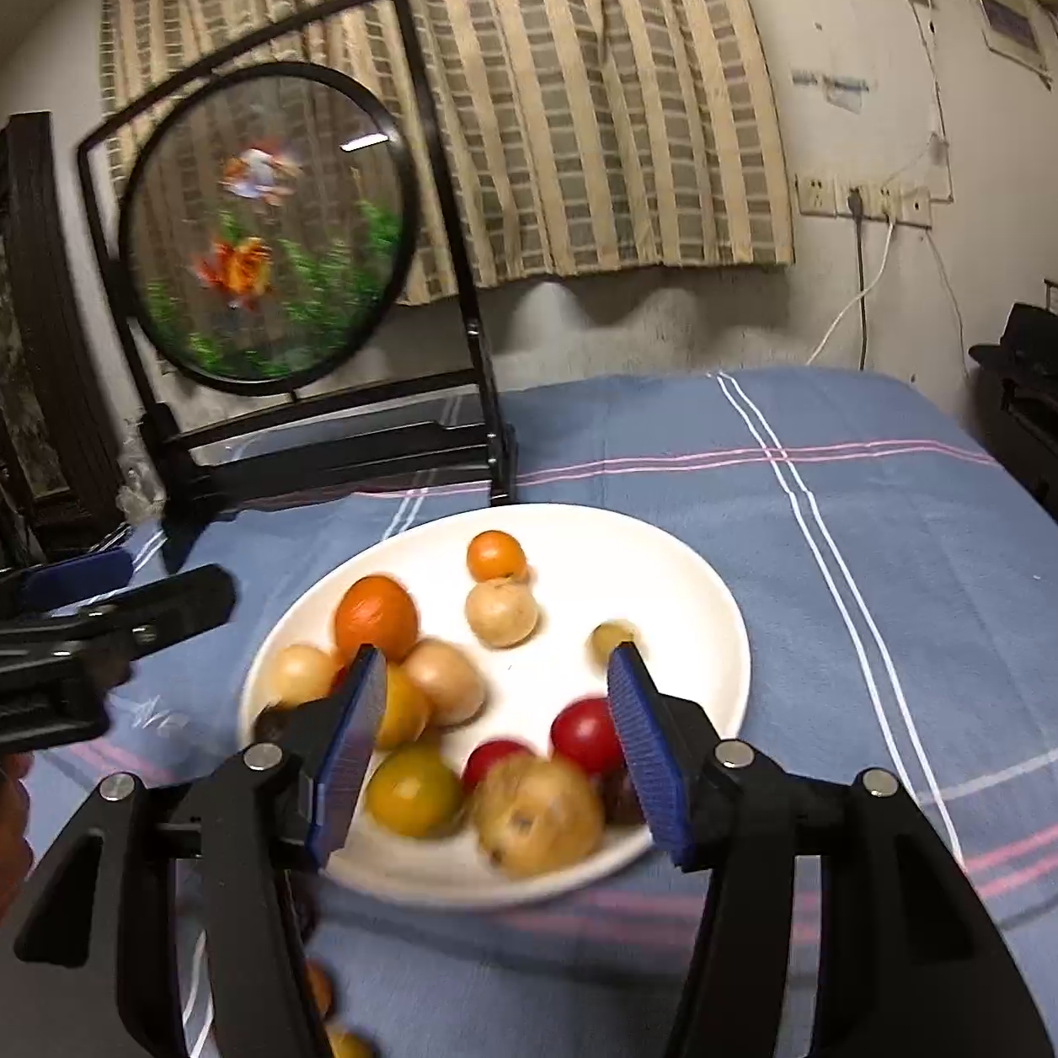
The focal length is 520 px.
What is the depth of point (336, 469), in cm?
45.7
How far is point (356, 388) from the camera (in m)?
0.42
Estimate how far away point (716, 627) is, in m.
0.23
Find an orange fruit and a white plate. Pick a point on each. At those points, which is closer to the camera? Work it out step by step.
Orange fruit: at (377, 614), depth ≈ 22.0 cm
White plate: at (597, 564), depth ≈ 30.5 cm
Comparison: 22.0 < 30.5
Closer to the camera: orange fruit
